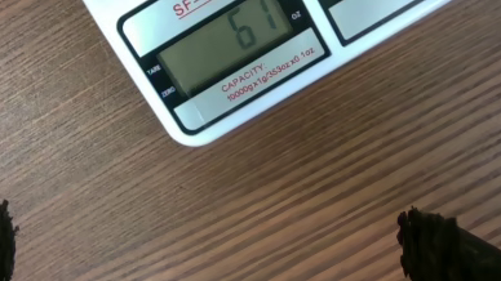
[request] How wide is the display where the fingers would close on it?
[reply] approximately 1.9 cm
[request] Length of the display?
[reply] approximately 5.0 cm
[request] Camera distance of the display?
[reply] approximately 16.4 cm
